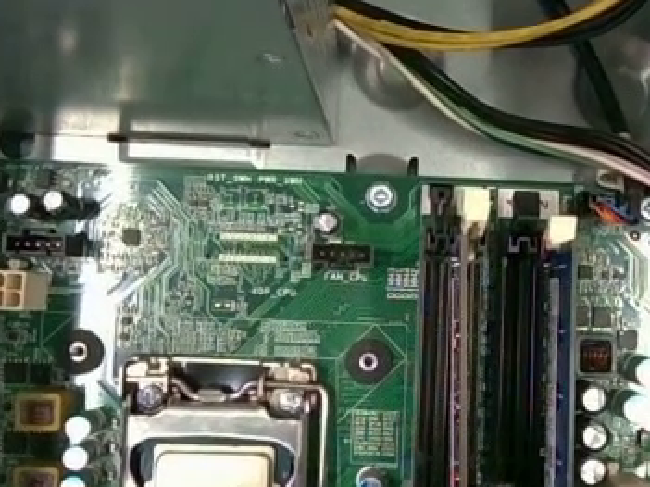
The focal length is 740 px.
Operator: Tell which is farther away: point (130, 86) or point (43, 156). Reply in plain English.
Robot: It would be point (43, 156).
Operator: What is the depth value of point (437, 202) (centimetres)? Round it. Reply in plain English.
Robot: I'd say 19 cm.
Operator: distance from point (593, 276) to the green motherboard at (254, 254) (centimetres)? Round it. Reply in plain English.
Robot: 9 cm or so.
